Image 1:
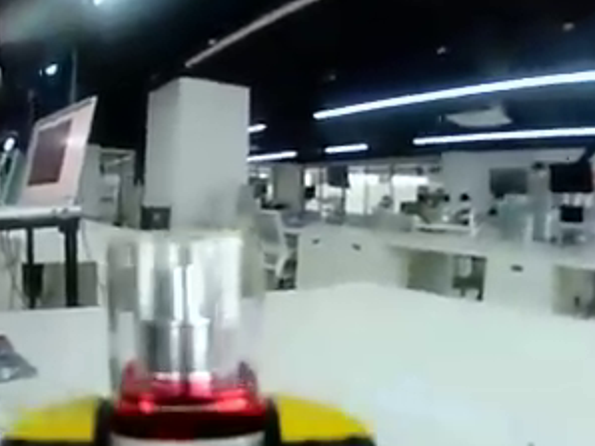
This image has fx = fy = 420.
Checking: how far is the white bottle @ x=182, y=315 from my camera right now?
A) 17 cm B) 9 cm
B
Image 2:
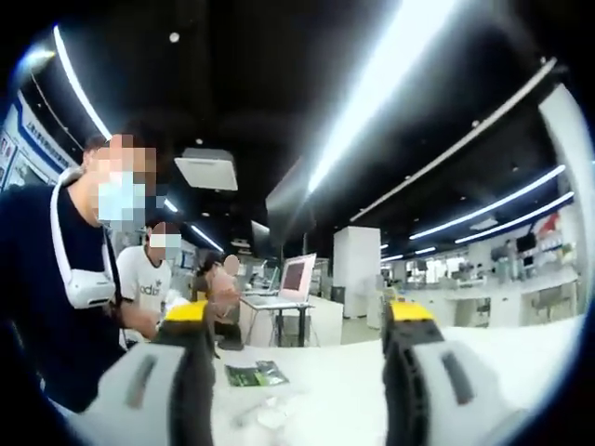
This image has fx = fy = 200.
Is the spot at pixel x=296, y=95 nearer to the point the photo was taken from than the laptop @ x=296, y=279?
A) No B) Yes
A
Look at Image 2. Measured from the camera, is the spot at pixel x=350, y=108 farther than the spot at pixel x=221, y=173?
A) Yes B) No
B
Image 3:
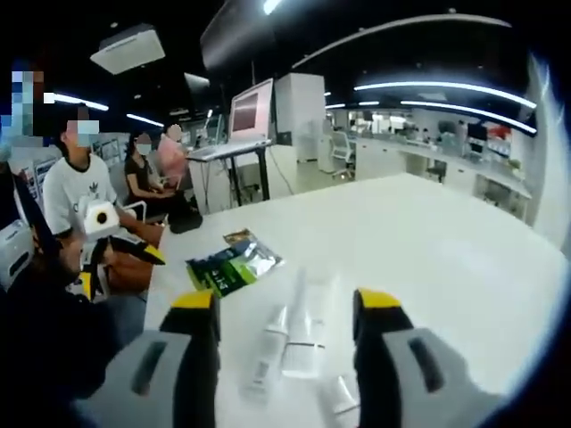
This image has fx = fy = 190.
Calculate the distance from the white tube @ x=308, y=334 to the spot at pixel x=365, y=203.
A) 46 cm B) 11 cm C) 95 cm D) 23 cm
A
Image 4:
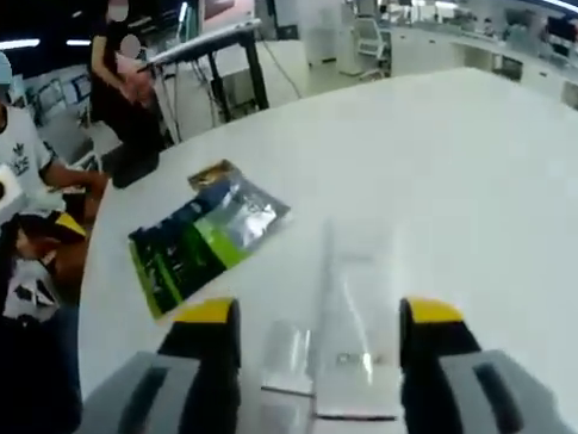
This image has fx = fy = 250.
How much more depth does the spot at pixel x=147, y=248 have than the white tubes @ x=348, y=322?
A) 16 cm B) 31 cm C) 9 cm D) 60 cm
C
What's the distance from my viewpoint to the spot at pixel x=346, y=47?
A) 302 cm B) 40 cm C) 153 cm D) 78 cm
A
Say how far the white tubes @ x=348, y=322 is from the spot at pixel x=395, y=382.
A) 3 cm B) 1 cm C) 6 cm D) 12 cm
C
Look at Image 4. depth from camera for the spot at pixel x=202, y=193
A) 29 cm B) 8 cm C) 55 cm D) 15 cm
A
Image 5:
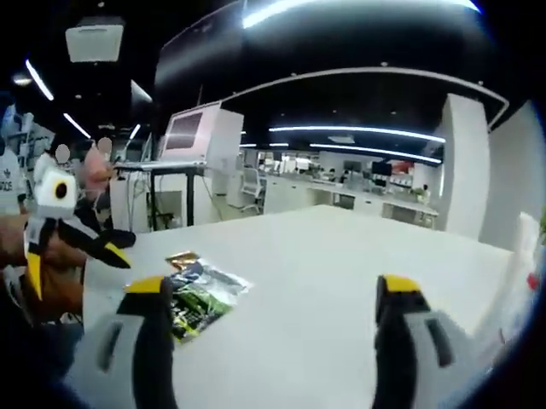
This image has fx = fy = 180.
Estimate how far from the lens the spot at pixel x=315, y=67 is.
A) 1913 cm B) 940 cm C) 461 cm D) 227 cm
D
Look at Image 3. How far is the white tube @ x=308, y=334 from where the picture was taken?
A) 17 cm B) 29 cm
A
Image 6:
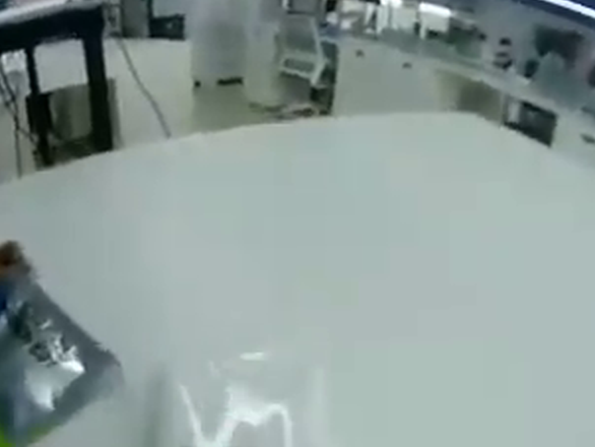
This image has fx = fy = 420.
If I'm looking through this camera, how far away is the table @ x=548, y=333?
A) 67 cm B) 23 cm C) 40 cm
B
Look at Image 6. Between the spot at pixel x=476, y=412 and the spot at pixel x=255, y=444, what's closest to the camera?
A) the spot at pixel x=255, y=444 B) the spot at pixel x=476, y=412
A
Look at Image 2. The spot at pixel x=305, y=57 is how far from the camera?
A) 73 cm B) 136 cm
B
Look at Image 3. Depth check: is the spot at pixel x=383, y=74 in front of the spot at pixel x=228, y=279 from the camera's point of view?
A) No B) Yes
A
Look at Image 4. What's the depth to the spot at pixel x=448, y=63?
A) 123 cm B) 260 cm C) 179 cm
C
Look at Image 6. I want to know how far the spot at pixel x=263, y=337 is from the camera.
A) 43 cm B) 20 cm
B
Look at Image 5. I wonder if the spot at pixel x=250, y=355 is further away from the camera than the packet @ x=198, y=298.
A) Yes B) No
B
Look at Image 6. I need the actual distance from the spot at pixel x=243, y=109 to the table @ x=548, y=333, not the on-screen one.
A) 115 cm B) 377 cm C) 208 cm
B
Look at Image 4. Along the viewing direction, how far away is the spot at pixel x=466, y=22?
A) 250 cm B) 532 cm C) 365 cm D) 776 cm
A
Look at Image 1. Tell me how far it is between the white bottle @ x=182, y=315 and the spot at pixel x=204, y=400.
2 cm
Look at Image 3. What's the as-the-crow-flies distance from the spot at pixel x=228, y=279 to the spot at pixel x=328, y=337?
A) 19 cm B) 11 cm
A
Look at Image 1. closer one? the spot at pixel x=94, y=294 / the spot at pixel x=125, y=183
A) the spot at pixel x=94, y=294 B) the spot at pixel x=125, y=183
A
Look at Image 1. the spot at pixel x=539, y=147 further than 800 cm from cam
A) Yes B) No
B
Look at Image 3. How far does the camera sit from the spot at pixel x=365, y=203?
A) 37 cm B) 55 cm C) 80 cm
B
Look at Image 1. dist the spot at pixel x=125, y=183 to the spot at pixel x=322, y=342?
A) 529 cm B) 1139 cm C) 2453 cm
A
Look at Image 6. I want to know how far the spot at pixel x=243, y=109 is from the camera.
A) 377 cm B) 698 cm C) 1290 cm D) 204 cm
A
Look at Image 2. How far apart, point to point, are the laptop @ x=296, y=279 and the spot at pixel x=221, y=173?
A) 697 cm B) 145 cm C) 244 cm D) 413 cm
C
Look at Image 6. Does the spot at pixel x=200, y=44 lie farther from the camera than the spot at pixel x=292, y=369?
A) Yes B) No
A
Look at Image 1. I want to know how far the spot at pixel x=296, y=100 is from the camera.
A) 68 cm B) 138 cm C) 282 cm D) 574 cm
D
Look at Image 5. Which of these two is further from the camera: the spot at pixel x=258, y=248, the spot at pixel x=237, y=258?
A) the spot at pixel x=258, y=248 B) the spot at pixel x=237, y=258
A
